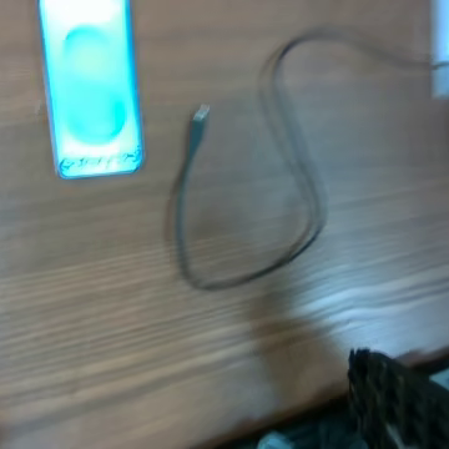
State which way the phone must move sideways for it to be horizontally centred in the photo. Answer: right
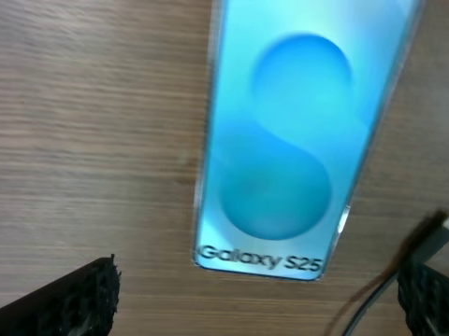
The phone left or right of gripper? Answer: right
